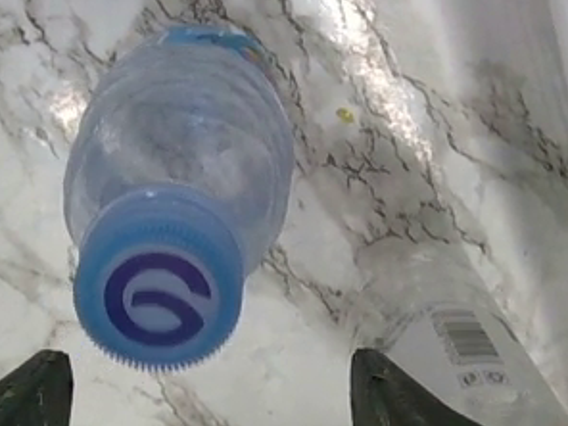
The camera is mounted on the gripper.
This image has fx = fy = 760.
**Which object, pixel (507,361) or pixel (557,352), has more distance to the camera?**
Farther: pixel (557,352)

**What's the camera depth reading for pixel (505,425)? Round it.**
Roughly 21 centimeters from the viewpoint.

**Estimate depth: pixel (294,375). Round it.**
About 35 centimeters.

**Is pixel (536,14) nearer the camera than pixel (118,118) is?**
No

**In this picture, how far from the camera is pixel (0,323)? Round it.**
Maybe 32 centimeters.

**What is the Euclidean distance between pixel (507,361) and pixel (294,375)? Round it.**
That's roughly 13 centimeters.

